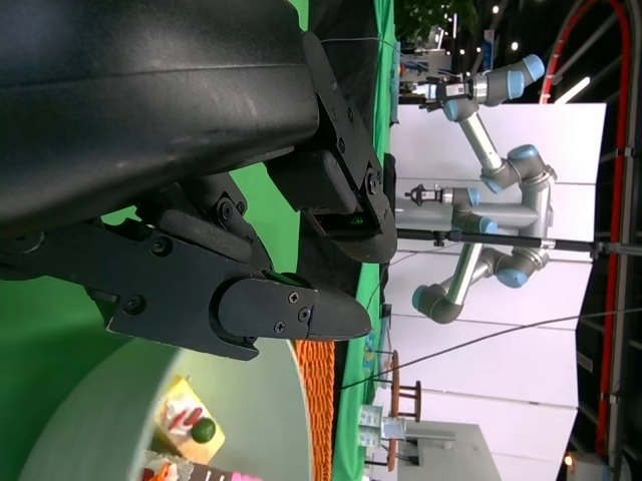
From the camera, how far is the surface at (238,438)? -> around 0.316 m
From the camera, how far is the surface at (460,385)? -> around 2.175 m
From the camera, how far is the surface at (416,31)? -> around 3.836 m
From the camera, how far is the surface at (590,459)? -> around 4.378 m
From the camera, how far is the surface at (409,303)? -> around 2.256 m
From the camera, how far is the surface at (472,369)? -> around 2.171 m
